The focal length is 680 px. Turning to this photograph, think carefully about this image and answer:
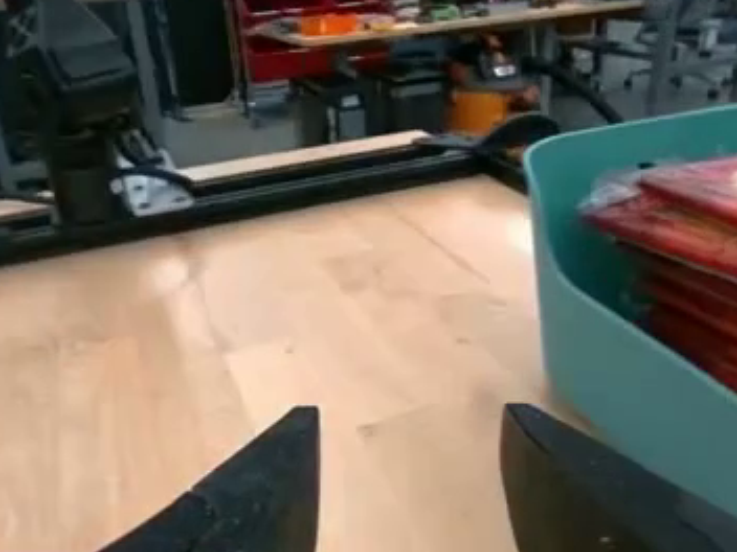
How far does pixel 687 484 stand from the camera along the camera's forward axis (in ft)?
0.838

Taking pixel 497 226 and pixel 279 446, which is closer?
pixel 279 446

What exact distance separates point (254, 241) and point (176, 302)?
10.7cm

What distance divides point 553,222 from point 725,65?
387.9cm

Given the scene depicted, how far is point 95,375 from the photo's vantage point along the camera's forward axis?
0.376 meters

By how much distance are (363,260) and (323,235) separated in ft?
0.191

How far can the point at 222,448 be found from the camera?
0.316 m

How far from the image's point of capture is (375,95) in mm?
2822

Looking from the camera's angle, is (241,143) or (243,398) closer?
(243,398)

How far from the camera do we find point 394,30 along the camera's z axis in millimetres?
2768

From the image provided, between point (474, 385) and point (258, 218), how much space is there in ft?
0.957

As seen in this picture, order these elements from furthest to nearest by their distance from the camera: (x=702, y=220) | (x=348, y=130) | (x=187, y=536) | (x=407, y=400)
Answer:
(x=348, y=130) → (x=407, y=400) → (x=702, y=220) → (x=187, y=536)

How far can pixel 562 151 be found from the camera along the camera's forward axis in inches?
12.98

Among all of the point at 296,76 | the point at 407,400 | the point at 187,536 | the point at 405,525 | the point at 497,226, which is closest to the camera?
the point at 187,536

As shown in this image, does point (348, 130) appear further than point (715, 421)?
Yes

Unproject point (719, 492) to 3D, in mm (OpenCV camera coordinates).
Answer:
(123, 76, 238)

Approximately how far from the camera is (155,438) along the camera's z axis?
0.324 meters

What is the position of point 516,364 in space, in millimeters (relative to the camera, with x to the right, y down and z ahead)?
(79, 48, 367)

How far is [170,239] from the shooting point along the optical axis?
551 mm

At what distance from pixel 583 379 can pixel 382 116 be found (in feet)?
8.593

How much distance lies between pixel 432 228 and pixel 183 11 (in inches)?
156.49

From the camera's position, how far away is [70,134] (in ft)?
1.679

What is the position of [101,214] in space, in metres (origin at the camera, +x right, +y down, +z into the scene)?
(-0.217, -0.050, 0.544)
